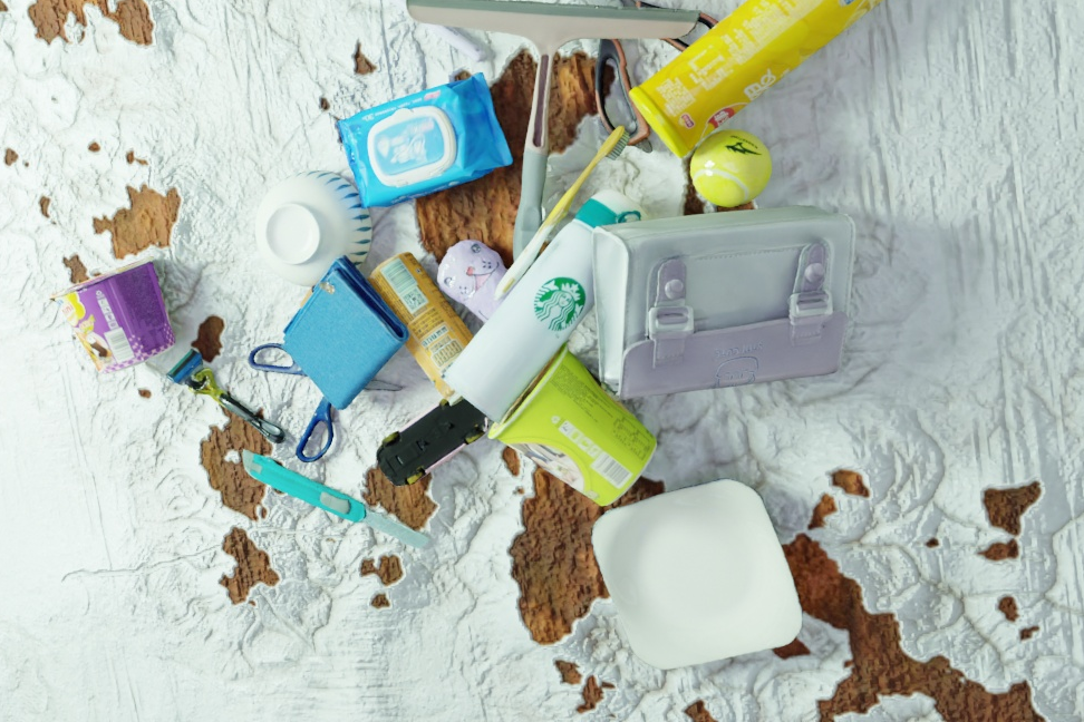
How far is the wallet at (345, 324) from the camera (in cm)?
98.8
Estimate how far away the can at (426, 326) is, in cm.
97.2
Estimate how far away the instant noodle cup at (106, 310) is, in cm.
106.4
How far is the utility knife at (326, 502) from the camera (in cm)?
106.4
